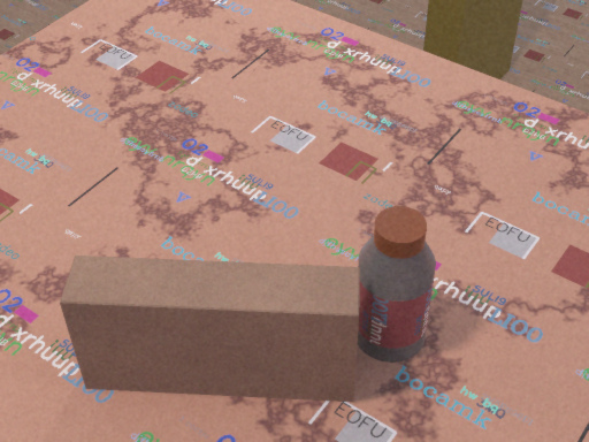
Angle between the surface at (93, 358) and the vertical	0°
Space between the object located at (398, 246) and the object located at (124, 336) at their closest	0.6 centimetres
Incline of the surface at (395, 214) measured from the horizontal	0°
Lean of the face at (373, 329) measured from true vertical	0°
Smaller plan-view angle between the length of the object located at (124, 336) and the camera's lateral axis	4°
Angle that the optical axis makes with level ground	45°
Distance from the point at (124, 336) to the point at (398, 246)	16.6 centimetres
